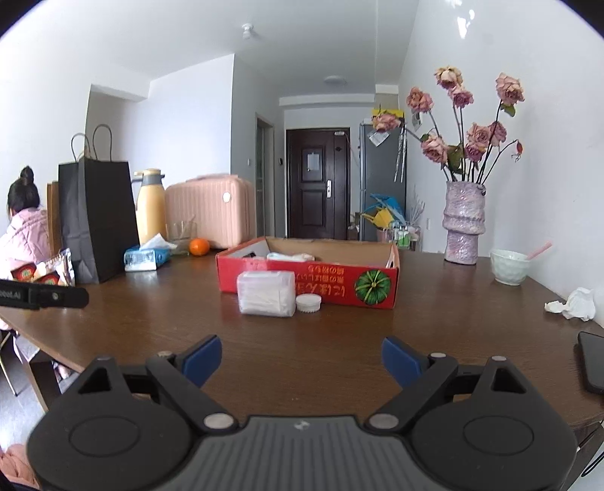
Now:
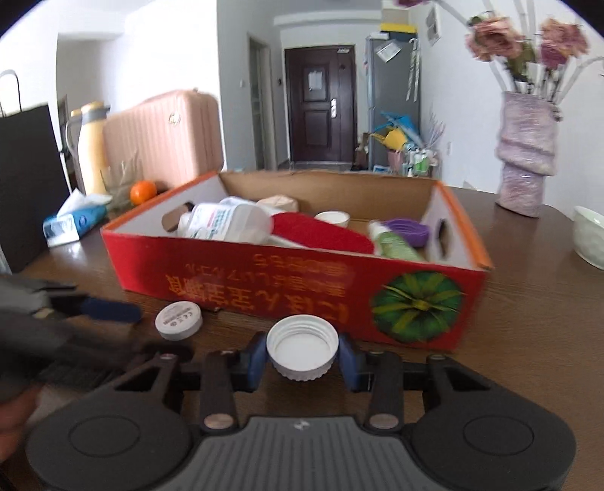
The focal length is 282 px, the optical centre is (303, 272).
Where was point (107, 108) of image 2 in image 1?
[162, 175]
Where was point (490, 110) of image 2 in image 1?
hidden
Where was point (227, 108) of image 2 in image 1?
hidden
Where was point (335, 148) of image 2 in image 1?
[329, 228]
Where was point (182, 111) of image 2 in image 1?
[234, 193]
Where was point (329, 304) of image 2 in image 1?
[337, 287]
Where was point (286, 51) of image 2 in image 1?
[288, 132]
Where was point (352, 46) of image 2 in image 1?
[347, 129]
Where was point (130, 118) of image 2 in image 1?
[189, 190]
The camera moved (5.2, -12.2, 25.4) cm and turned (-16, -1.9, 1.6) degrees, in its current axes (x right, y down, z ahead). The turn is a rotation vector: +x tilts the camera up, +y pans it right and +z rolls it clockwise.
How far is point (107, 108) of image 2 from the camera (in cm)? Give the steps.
Same point in image 1: (162, 175)
Lens distortion: too large to triangulate
Estimated depth ≈ 57.4 cm
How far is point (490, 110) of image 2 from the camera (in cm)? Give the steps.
Same point in image 1: hidden, so can't triangulate
Estimated depth ≈ 86.8 cm
